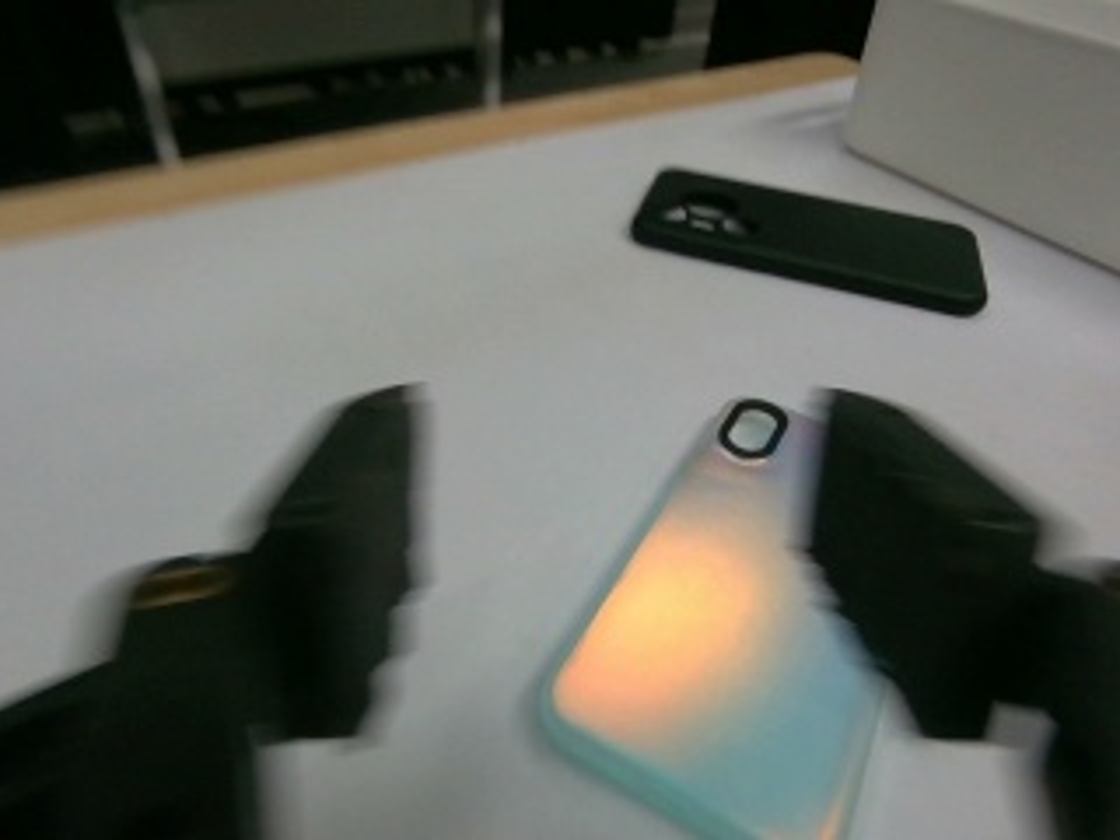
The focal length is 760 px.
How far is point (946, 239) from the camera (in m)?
0.37
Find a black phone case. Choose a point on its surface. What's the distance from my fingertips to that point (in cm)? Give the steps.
Where the fingertips would meet: pixel (610, 472), depth ≈ 11.4 cm
Black phone case: pixel (873, 253), depth ≈ 35.8 cm
Forward = object depth - fingertip depth = 35.8 - 11.4 = 24.4 cm
Right of the fingertips ≈ 14.5 cm
Down from the fingertips ≈ -8.7 cm
Total distance = sqrt(forward^2 + right^2 + down^2) = sqrt(24.4^2 + 14.5^2 + (-8.7)^2) = 29.7 cm
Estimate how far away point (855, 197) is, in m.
0.42
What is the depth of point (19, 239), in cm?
36.8
